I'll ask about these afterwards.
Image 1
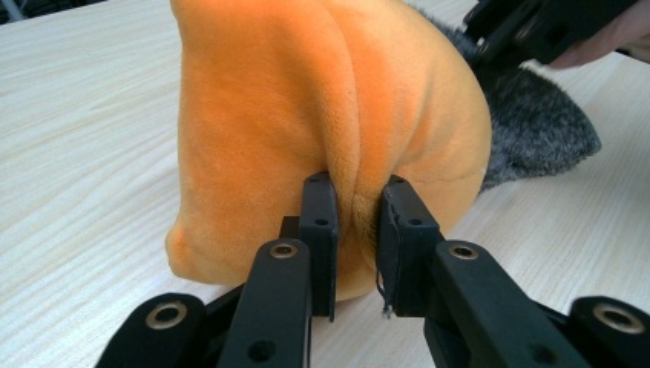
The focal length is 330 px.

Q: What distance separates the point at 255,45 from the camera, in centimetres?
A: 9.1 centimeters
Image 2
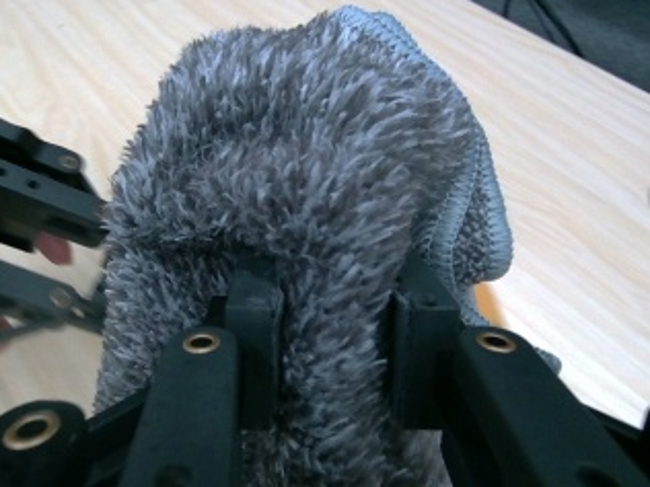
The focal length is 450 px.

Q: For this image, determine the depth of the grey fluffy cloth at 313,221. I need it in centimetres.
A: 7.8 centimeters
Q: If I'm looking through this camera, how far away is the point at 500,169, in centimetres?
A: 31.7 centimeters
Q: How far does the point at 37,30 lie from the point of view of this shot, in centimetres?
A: 36.6 centimeters
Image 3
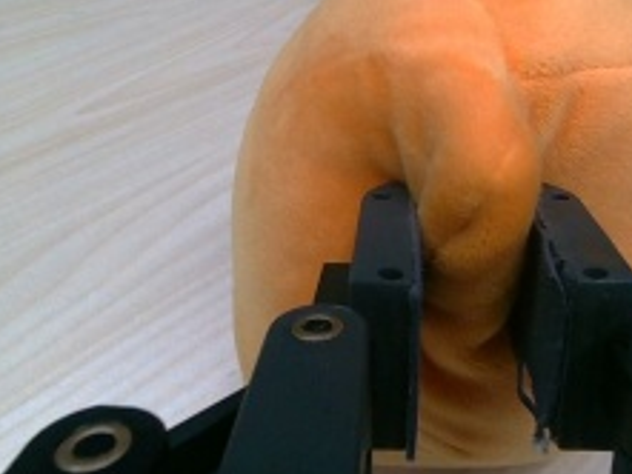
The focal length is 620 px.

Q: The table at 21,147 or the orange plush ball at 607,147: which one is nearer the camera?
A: the orange plush ball
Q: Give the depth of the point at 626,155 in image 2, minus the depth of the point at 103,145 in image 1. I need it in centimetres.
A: 12.0 centimeters
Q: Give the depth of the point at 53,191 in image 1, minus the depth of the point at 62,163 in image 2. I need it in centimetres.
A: 2.7 centimeters
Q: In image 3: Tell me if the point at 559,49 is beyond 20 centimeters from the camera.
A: no
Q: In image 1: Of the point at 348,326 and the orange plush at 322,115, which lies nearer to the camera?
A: the orange plush at 322,115
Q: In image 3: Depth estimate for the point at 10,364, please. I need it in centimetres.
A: 19.4 centimeters
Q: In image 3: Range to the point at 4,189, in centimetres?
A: 24.0 centimeters
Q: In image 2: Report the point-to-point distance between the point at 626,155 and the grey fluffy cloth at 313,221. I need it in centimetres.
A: 33.5 centimeters
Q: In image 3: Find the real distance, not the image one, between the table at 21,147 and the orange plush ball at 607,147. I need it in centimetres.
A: 22.6 centimeters
